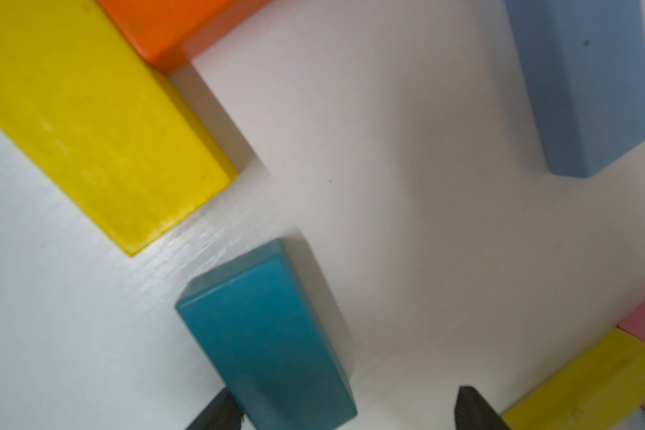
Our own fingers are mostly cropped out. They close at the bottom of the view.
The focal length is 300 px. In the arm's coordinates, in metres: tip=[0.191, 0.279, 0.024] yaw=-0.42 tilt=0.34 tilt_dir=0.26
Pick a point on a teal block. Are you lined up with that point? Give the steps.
Teal block: at (267, 345)
Where the gripper would land: (339, 397)
Gap right in the image ~ -0.021 m
Gap up in the image ~ 0.021 m
Image right, in the arm's axes = (cos(yaw), sin(yaw)) = (cos(-0.42), sin(-0.42)) = (0.913, -0.408)
Image up, in the arm's axes = (-sin(yaw), cos(yaw)) = (0.408, 0.913)
Move = gap right * image right + gap up * image up = -0.021 * (0.913, -0.408) + 0.021 * (0.408, 0.913) = (-0.011, 0.028) m
New position = tip + move = (0.191, 0.279) + (-0.011, 0.028) = (0.180, 0.307) m
Distance to move = sqrt((-0.011)**2 + 0.028**2) = 0.030 m
Lined up (within 0.02 m)? 0.030 >= 0.02, so no
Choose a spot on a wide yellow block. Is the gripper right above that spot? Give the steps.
Wide yellow block: at (71, 96)
Where the gripper would land: (339, 397)
Gap right in the image ~ -0.059 m
Gap up in the image ~ 0.083 m
Image right, in the arm's axes = (cos(yaw), sin(yaw)) = (cos(-0.42), sin(-0.42)) = (0.913, -0.408)
Image up, in the arm's axes = (-sin(yaw), cos(yaw)) = (0.408, 0.913)
Move = gap right * image right + gap up * image up = -0.059 * (0.913, -0.408) + 0.083 * (0.408, 0.913) = (-0.020, 0.100) m
New position = tip + move = (0.191, 0.279) + (-0.020, 0.100) = (0.171, 0.379) m
Distance to move = sqrt((-0.020)**2 + 0.100**2) = 0.102 m
Lined up (within 0.02 m)? 0.102 >= 0.02, so no
